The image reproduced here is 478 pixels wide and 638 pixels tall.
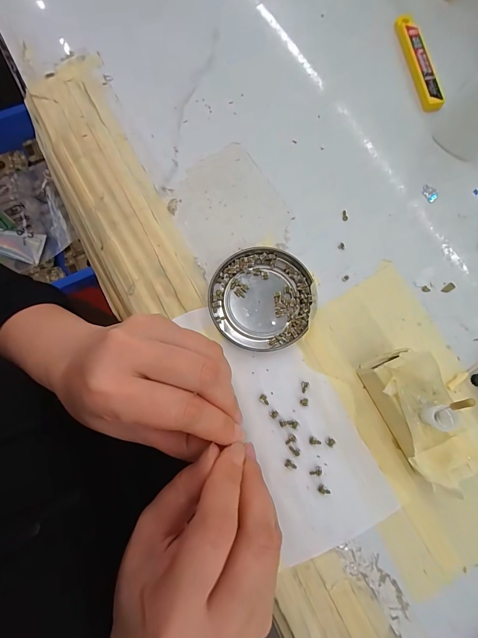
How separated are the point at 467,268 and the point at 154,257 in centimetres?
24.6

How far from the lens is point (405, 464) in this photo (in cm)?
21.7

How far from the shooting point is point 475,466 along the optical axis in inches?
7.31

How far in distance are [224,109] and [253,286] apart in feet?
0.565

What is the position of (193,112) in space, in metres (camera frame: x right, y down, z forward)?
(-0.041, -0.190, 0.289)

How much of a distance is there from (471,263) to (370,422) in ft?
0.491

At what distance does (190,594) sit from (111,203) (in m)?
0.262

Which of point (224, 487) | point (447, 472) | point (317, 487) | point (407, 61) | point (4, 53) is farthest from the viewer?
point (4, 53)

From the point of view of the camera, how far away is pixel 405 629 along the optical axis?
7.71 inches

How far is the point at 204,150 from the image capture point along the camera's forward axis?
0.279 meters

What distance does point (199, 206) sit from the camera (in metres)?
0.266

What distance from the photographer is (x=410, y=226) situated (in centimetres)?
25.7

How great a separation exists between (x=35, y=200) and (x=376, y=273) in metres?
0.613

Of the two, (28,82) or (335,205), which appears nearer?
(335,205)

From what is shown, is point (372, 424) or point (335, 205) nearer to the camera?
point (372, 424)

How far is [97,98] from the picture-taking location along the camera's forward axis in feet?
0.961

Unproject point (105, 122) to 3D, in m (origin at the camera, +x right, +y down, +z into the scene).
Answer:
(-0.120, -0.178, 0.285)

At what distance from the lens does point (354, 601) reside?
0.654ft

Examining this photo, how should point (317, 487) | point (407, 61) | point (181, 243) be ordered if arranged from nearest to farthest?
1. point (317, 487)
2. point (181, 243)
3. point (407, 61)

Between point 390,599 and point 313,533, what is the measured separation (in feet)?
0.195

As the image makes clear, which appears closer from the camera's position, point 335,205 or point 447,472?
point 447,472

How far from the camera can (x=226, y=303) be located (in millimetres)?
245

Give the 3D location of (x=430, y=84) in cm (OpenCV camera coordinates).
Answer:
(16.7, -20.4, 27.5)
